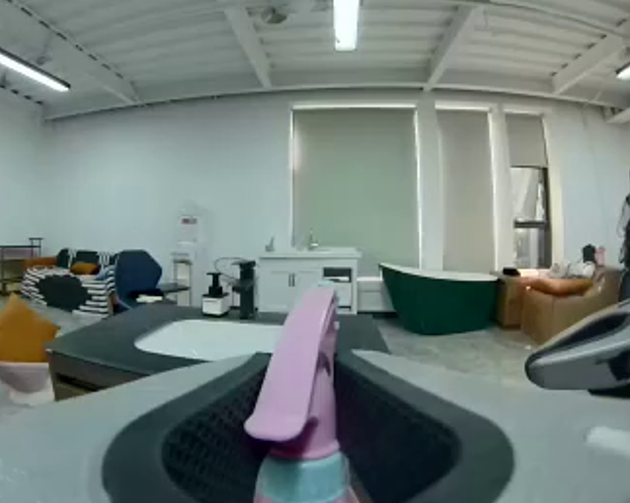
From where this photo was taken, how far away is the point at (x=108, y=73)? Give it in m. 2.669
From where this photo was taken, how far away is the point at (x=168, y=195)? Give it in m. 3.517
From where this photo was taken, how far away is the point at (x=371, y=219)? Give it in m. 3.509
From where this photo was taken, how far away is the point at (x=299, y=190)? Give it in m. 3.512
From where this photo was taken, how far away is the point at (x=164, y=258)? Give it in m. 3.571
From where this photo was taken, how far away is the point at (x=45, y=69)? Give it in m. 2.358
